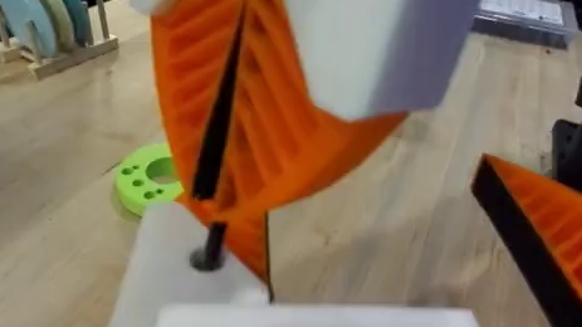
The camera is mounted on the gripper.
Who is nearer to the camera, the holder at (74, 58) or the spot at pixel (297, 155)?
the spot at pixel (297, 155)
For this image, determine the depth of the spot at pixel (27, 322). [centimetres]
30.0 centimetres
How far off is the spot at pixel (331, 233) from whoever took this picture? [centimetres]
39.2 centimetres
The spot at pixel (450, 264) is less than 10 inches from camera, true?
nope
